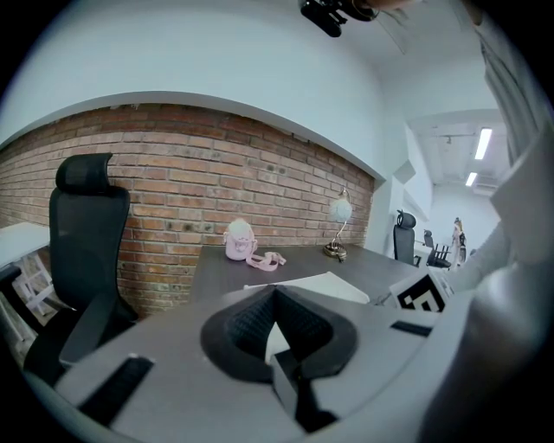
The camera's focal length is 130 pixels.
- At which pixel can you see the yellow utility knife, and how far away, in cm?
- I'd need a view that shows the yellow utility knife, and this one doesn't.
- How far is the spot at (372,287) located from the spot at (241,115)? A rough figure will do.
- 95 cm.
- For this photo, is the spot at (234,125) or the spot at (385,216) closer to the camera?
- The spot at (234,125).
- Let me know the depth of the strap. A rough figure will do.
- 49 cm.
